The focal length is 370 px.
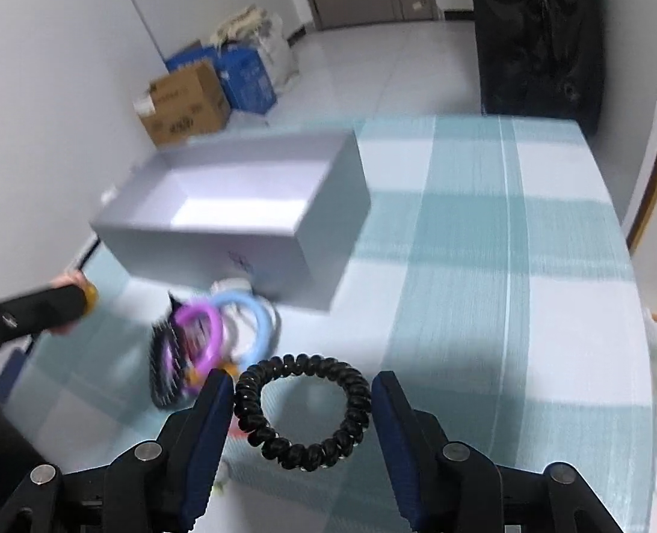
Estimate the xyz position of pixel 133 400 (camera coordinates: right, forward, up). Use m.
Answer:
(-0.120, 0.196, -0.083)

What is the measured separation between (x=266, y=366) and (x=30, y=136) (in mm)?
1107

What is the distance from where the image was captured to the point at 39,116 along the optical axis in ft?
2.508

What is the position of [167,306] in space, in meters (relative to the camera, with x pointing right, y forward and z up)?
(-0.114, 0.244, -0.028)

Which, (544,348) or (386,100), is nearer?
(544,348)

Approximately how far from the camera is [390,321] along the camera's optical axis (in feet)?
0.641

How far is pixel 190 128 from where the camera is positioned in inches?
43.01

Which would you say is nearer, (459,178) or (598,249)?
(598,249)

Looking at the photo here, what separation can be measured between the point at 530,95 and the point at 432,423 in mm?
450

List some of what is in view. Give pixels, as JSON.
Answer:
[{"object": "black bracelet", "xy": [163, 377]}, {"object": "black coil hair tie", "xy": [302, 410]}, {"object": "blue ring", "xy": [263, 323]}, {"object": "purple ring", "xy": [199, 335]}]

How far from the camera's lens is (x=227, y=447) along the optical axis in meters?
0.166

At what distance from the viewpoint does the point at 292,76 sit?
1.570 metres

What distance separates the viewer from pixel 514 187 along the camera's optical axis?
0.239m

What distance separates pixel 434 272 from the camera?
210mm

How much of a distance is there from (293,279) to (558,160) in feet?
0.747

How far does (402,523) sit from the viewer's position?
12.5cm

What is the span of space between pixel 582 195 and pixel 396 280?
0.154 metres
